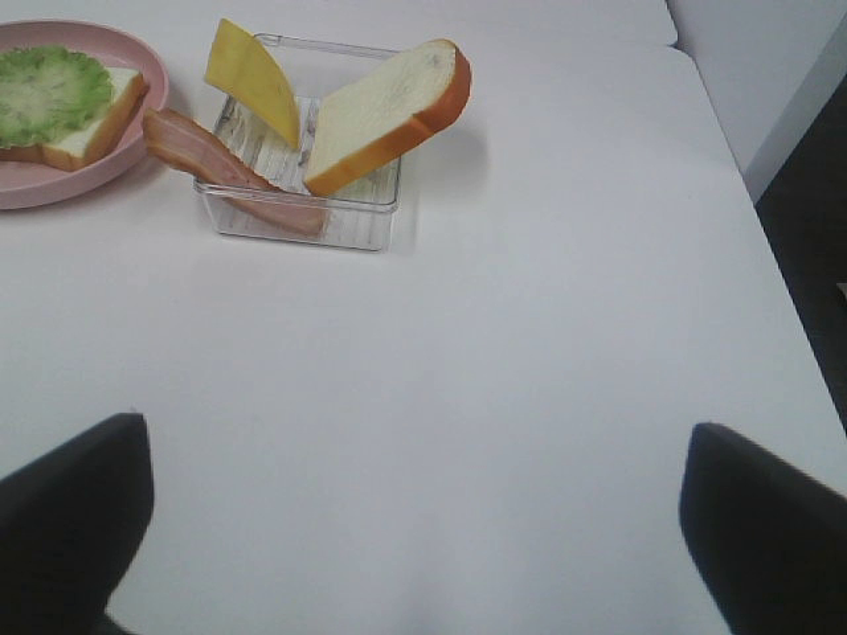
Question: What's the forward offset of the yellow cheese slice @ x=242, y=69 from the fingertips along the tool axis, in m?
Answer: 0.419

Question: how far to strafe and how far to raise or lower to aim at the yellow cheese slice @ x=242, y=69
[m]
Answer: 0.124 to the left, 0.052 up

Question: Find the left/right offset of the reddish-brown bacon strip relative to the tips of the gripper. [m]
Answer: 0.143 to the left

